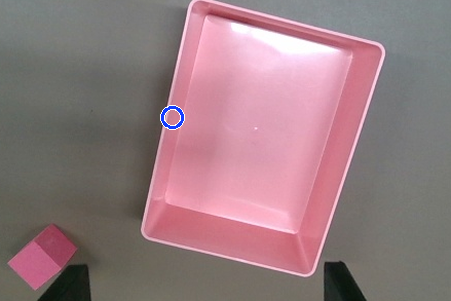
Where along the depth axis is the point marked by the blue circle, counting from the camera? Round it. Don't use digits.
Fifty-two centimetres

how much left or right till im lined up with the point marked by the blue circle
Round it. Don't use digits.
Left: seven centimetres

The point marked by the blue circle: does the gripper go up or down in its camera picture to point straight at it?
Up

